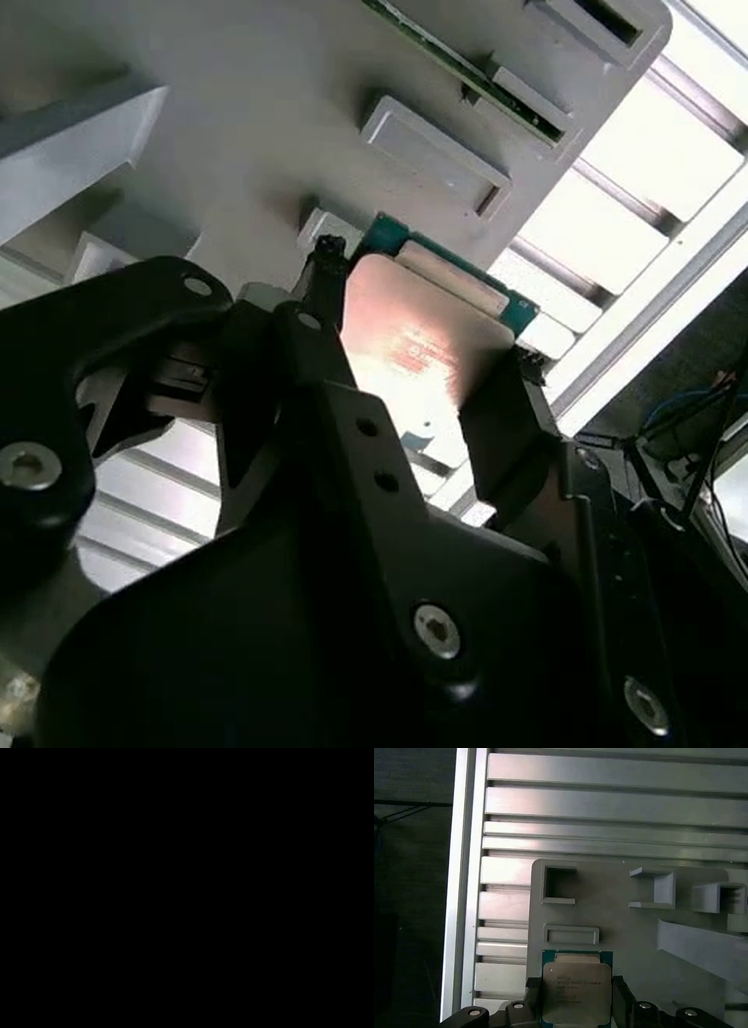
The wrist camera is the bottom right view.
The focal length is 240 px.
How far does the camera sit from the spot at pixel (595, 1002)? Roughly is fine. -> 0.15 meters.
Estimate the camera's range to the spot at pixel (607, 974). Roughly is fine. -> 0.15 meters.
Determine the distance from the spot at pixel (581, 844) to the cpu at (576, 990). Roughly is fine. -> 0.17 meters.
I need to know which of the spot at pixel (377, 816) and the cpu at (576, 990) is farther from the camera. -> The spot at pixel (377, 816).
What's the camera's distance to the spot at pixel (639, 975)? Roughly is fine. -> 0.26 meters.
Please compute the straight-line distance between the spot at pixel (510, 864) and the spot at pixel (607, 974). Roughly is fine. -> 0.17 meters.
How far off is the spot at pixel (639, 975) from the spot at pixel (595, 1002)? Roughly is fine. -> 0.13 meters.
